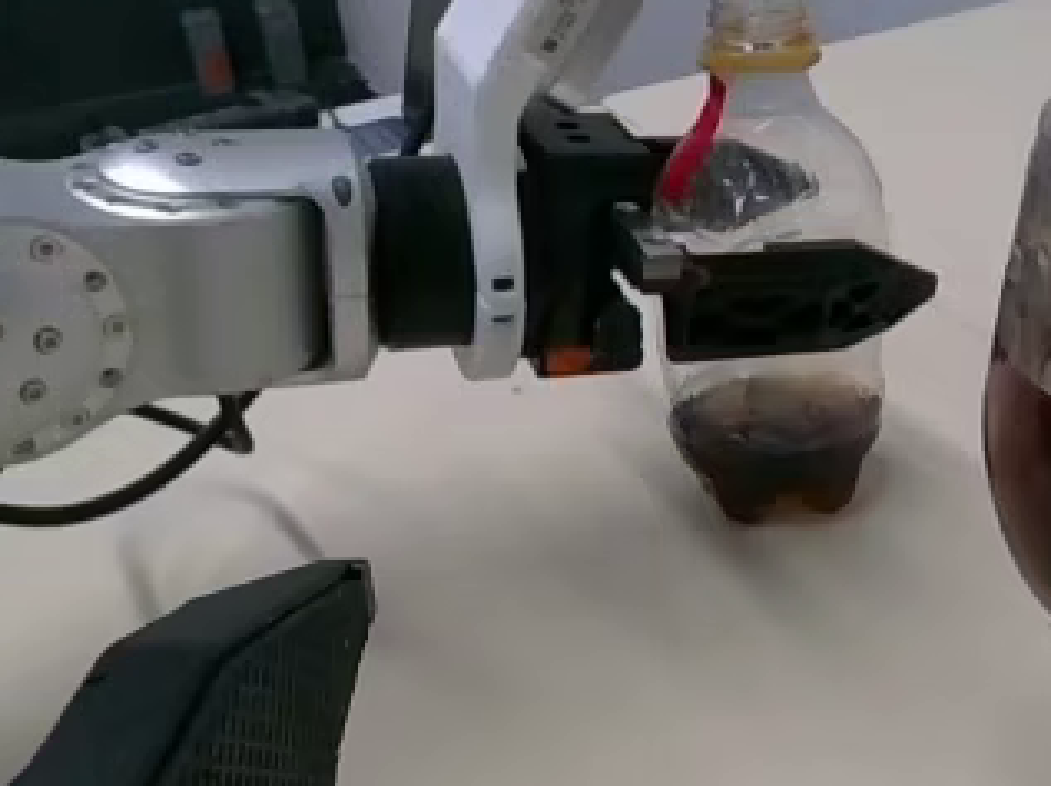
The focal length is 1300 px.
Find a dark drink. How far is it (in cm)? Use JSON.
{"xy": [774, 446], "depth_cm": 37.5}
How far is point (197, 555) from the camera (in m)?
0.391
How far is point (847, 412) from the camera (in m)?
0.374
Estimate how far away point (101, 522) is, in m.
0.406
